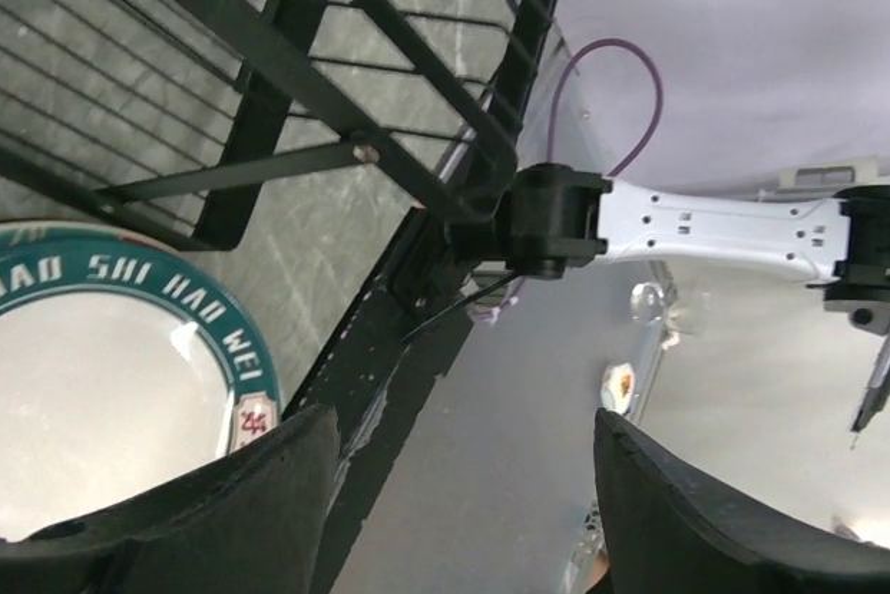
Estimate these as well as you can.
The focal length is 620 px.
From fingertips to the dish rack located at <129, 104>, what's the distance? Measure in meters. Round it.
0.32 m.
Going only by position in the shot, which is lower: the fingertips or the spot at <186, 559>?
The spot at <186, 559>.
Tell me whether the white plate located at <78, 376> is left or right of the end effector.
Left.
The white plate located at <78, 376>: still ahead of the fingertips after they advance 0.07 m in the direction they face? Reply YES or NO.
YES.
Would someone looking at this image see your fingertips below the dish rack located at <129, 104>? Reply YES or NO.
YES.
